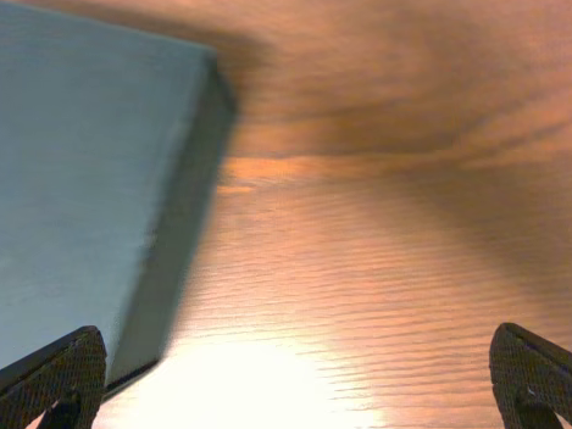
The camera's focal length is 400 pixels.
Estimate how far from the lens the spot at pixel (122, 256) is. It's about 18.4 centimetres away.
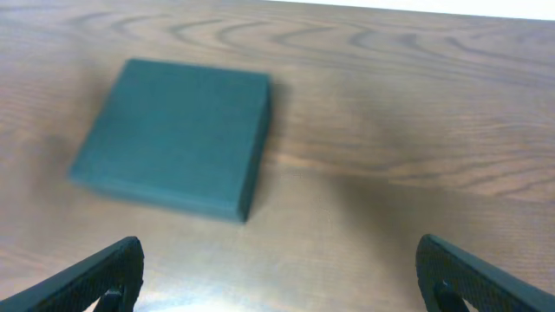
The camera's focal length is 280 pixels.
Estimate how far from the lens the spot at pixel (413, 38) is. It's about 49.7 centimetres away.
